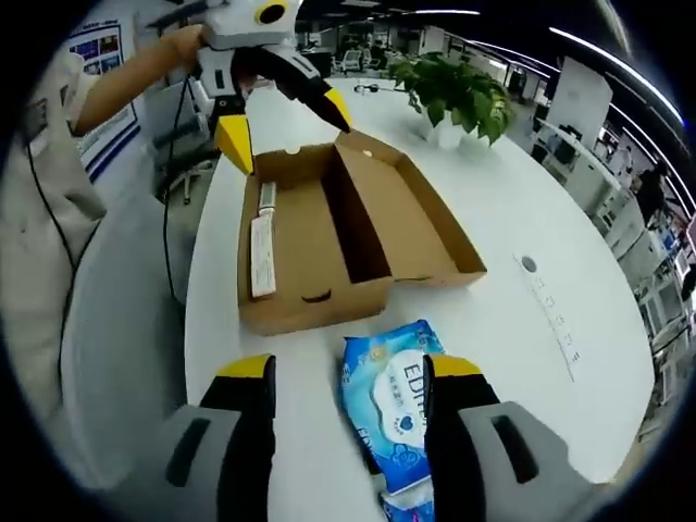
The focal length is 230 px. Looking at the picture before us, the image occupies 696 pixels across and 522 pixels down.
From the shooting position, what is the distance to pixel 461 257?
0.31 meters

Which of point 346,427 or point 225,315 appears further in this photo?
point 225,315

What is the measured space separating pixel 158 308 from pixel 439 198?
1.654 ft

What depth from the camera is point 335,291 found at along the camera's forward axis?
0.679ft

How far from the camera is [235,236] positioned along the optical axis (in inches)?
14.06

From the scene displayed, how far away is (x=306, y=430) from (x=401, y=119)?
0.91 m

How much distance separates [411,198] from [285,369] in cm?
33.9

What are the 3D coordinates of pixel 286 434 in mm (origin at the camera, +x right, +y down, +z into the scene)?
(-70, 198, 192)

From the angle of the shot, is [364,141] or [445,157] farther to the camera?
[445,157]

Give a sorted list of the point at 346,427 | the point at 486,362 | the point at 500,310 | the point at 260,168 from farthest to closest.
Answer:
1. the point at 260,168
2. the point at 500,310
3. the point at 486,362
4. the point at 346,427

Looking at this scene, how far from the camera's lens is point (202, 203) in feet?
5.09

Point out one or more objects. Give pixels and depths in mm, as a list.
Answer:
- open box (336,235): 361 mm
- wipes pack (399,419): 177 mm
- worktop (511,315): 283 mm

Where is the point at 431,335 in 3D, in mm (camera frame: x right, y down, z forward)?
(90, 86, 230)

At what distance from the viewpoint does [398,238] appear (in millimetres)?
269

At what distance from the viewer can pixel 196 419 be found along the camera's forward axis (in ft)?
0.16

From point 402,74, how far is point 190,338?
0.77m

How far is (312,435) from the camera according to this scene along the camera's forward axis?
7.62 inches

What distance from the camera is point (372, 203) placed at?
29.2 centimetres
